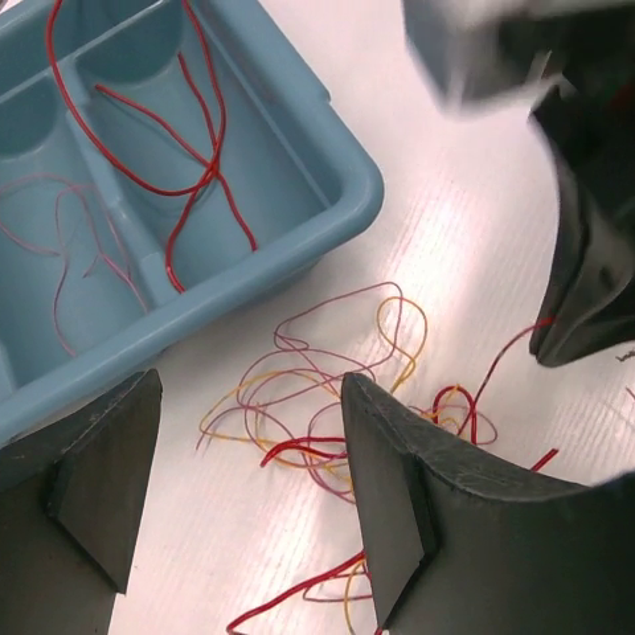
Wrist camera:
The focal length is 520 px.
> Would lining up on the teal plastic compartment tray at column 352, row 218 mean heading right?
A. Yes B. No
A
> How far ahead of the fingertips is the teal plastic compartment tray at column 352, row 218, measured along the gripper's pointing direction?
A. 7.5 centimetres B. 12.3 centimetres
B
